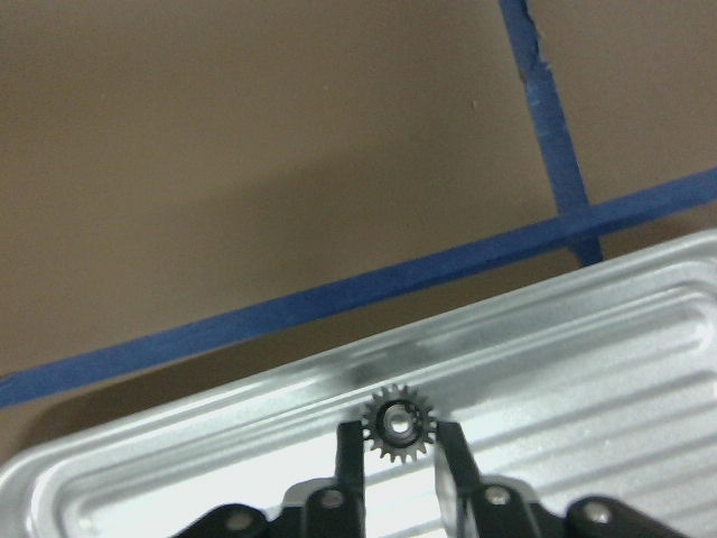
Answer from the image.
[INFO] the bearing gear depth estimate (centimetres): 15.8
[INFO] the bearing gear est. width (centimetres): 2.0
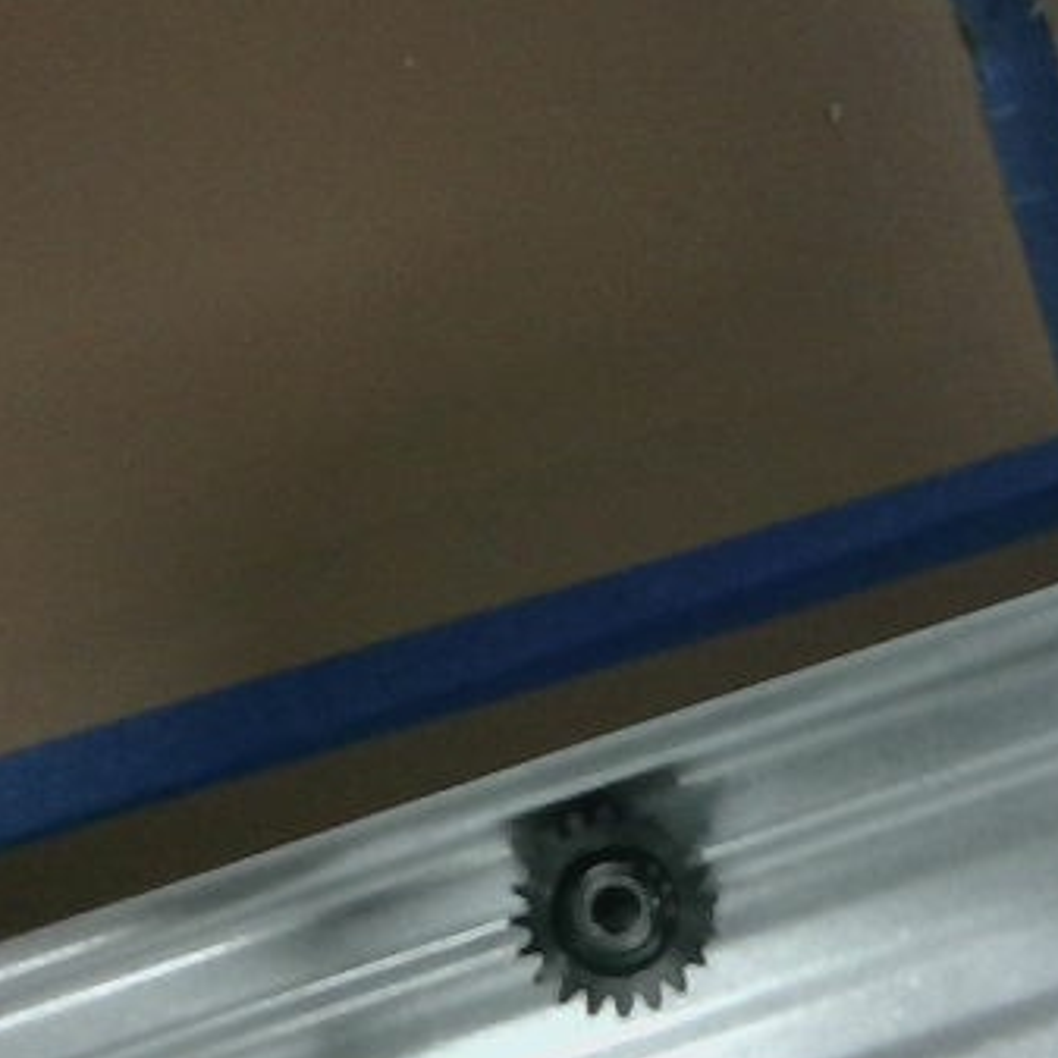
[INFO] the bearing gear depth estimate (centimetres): 16.0
